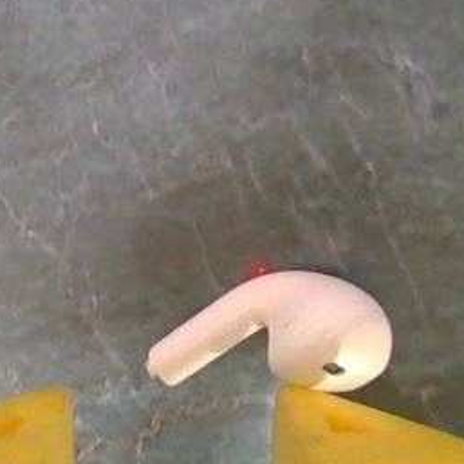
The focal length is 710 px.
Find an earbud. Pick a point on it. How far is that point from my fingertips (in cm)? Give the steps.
Where the fingertips would meet: pixel (174, 420), depth ~ 9.3 cm
Earbud: pixel (331, 336), depth ~ 9.1 cm
Forward = object depth - fingertip depth = 9.1 - 9.3 = -0.2 cm
Right of the fingertips ~ 2.0 cm
Down from the fingertips ~ -1.2 cm
Total distance = sqrt(forward**2 + right**2 + down**2) = sqrt((-0.2)**2 + 2.0**2 + (-1.2)**2) = 2.3 cm
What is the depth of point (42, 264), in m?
0.11
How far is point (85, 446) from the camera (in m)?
0.11
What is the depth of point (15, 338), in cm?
11.3
